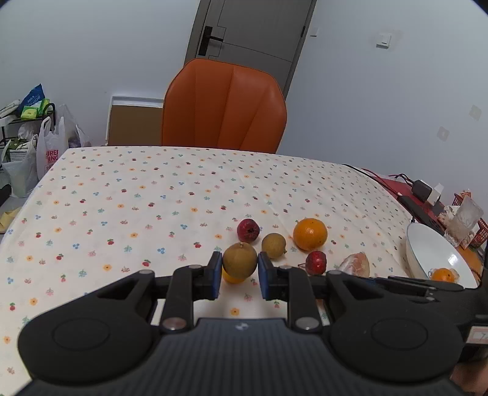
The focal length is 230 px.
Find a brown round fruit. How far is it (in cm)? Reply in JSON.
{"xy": [274, 245], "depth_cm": 22.7}
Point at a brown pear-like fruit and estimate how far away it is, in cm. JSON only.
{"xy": [239, 259], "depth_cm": 14.3}
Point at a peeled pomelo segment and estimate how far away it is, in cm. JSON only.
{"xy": [355, 265], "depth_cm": 22.6}
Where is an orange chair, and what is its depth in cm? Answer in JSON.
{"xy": [224, 107], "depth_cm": 86.9}
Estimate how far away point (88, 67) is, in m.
1.14
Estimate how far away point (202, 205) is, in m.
0.28
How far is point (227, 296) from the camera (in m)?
0.19
